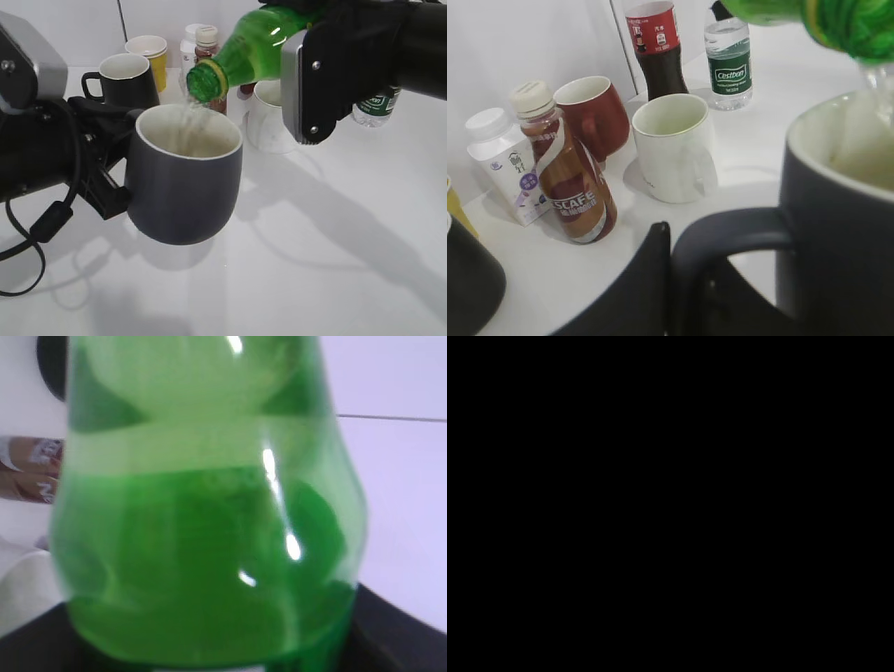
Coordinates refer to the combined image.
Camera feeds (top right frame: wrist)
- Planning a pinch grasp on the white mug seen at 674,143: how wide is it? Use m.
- I'd say 0.078 m.
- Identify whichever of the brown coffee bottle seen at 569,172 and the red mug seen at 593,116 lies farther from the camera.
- The red mug is further away.
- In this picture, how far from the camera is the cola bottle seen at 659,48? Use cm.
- Roughly 42.6 cm from the viewpoint.
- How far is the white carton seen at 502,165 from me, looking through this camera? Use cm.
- I'd say 34.6 cm.
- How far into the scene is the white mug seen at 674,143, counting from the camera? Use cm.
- I'd say 32.0 cm.
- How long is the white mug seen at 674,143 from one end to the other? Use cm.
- It's 11.8 cm long.
